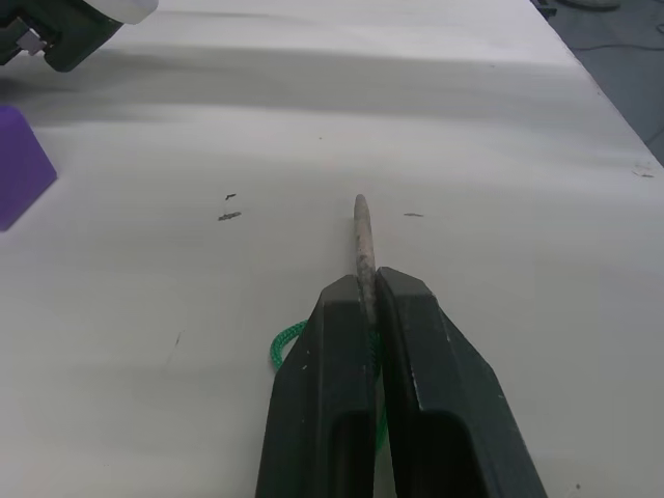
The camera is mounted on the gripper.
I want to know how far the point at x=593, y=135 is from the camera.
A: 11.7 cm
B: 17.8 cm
B
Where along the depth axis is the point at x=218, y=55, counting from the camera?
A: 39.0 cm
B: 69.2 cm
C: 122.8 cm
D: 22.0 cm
D
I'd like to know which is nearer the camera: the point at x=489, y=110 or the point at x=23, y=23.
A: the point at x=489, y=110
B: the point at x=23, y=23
B
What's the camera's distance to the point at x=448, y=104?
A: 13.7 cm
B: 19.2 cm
B
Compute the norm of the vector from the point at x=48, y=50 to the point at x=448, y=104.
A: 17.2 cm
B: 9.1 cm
A
